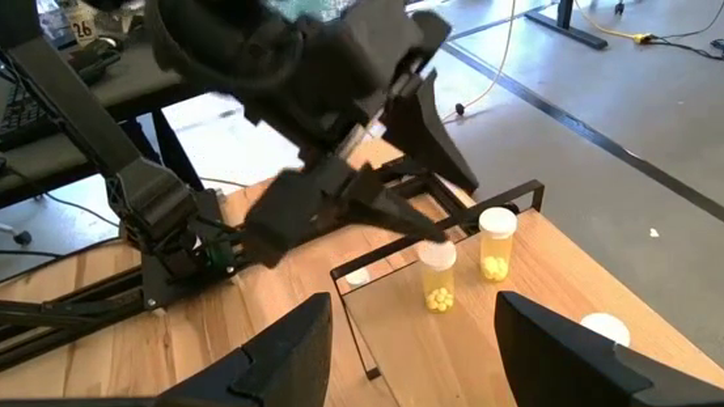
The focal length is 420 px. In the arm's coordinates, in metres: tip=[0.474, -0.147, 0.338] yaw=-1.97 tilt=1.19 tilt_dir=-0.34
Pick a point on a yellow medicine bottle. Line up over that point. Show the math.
Yellow medicine bottle: at (498, 220)
Spot straight below the gripper: below the image
Offset right in the image ≈ 0.058 m
Offset up in the image ≈ 0.167 m
Image right, in the arm's axes = (cos(yaw), sin(yaw)) = (cos(-1.97), sin(-1.97)) = (-0.389, -0.921)
Image up, in the arm's axes = (-sin(yaw), cos(yaw)) = (0.921, -0.389)
Move = offset right × image right + offset up × image up = 0.058 × (-0.389, -0.921) + 0.167 × (0.921, -0.389) = (0.131, -0.118) m
New position = tip + move = (0.474, -0.147) + (0.131, -0.118) = (0.605, -0.265) m
Distance to move = √(0.131² + (-0.118)²) = 0.176 m
Lined up before the move (within 0.02 m)? 0.176 ≥ 0.02, so no
